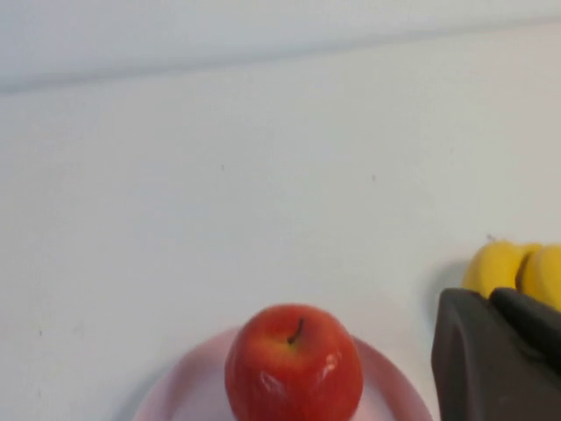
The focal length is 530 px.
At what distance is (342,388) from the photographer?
0.289 meters

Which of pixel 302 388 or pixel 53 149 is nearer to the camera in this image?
pixel 302 388

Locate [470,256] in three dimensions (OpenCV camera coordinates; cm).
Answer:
(16.2, 3.3, 44.7)

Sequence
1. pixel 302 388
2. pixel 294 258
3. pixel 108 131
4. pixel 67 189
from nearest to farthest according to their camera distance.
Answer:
pixel 302 388 → pixel 294 258 → pixel 67 189 → pixel 108 131

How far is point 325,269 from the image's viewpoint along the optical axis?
445 mm

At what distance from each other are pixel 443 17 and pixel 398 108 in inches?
9.17

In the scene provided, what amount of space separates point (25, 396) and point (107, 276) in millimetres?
114

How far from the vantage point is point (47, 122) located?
642 millimetres

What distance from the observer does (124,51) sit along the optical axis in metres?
0.669

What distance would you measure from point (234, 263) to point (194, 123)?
23.5cm

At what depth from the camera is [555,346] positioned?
8.4 centimetres

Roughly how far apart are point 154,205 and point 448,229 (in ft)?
0.907

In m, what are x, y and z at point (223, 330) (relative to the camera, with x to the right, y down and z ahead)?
(-0.041, 0.086, 0.405)

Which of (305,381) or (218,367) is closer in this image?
(305,381)

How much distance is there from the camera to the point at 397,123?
0.597 m

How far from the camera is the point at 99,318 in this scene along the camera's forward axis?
1.378 feet

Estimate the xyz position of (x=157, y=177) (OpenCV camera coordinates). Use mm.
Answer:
(-125, -42, 551)

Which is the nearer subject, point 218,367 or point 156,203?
point 218,367

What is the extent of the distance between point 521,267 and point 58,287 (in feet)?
1.212

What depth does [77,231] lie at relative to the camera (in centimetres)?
49.7

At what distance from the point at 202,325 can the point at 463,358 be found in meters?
0.347

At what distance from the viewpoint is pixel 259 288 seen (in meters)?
0.435

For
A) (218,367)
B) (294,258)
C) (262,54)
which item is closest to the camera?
(218,367)
